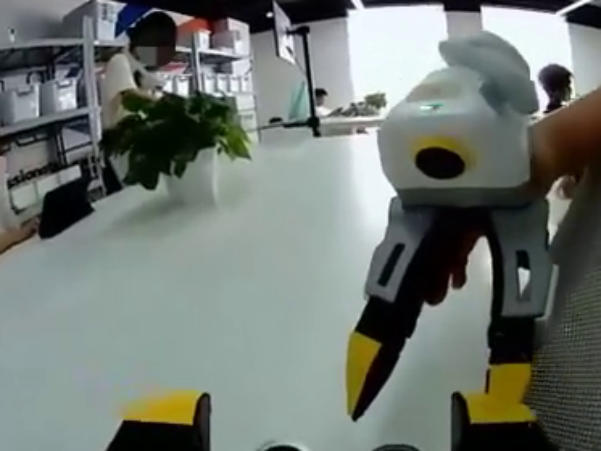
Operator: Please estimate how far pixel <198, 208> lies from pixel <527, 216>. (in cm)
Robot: 71.1 centimetres
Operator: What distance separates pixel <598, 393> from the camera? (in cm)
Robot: Depth: 12.4 centimetres.
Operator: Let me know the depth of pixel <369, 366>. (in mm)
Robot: That's 167 millimetres.
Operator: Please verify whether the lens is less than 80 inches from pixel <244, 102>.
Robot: no
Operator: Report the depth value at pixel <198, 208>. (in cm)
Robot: The camera is 76.4 centimetres from pixel <198, 208>.
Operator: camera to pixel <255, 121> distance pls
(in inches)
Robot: The depth is 191.7 inches.
